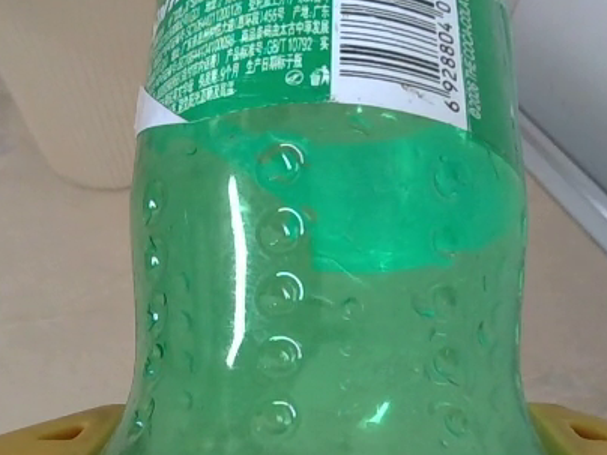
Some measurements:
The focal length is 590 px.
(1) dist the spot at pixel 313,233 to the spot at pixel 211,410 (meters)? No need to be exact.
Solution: 0.02
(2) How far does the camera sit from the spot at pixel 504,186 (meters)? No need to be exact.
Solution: 0.07
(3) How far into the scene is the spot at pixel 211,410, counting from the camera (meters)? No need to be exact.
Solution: 0.06
